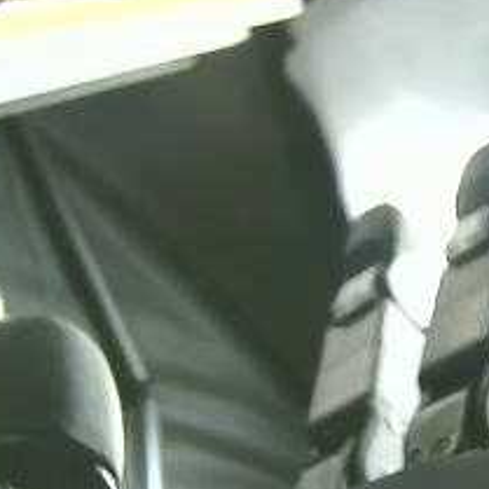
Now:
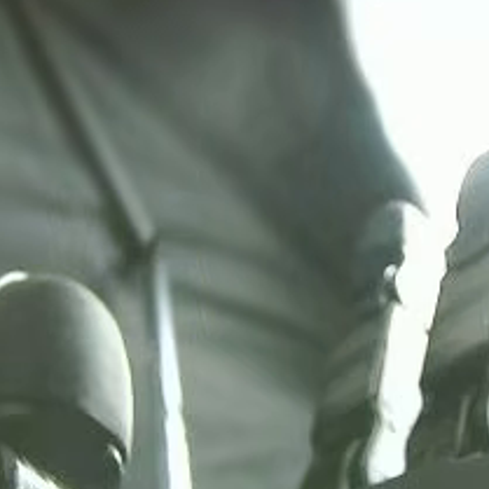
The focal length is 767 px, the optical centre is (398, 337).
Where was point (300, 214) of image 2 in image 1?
[289, 350]
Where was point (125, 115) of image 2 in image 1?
[124, 261]
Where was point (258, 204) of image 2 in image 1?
[249, 342]
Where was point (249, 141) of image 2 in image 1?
[242, 283]
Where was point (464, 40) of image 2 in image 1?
[446, 197]
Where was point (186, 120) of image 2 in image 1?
[182, 265]
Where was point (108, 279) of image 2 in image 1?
hidden
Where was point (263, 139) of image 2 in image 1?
[255, 281]
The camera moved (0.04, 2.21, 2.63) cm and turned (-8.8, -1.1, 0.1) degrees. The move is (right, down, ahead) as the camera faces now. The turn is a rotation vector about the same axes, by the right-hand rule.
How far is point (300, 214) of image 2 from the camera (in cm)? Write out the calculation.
In image 1: (289, 350)
Lens distortion: small
Corrected for the turn = (289, 350) rotated by (8.8, 1.1, -0.1) degrees = (303, 232)
Shift in y = 232 - 214 = 18 px
Pixels from centre = 232 - 337 = -105 px
Depth = (focal length · move down - pixels from centre · move ahead) / shift = (767 · 2.21 - (-105) · 2.63) / 18 = (1695.07 - (-276.15)) / 18 = 1971.22 / 18 = 109.5 cm
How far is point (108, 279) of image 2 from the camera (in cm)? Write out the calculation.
In image 1: hidden, so can't triangulate
Depth ≈ 92.3 cm
